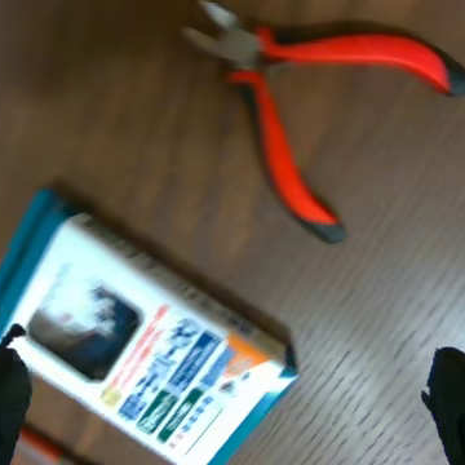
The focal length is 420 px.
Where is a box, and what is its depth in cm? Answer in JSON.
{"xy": [134, 342], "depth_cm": 18.7}
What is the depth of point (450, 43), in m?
0.161
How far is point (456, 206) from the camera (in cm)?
17.5
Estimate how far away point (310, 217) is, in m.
0.172
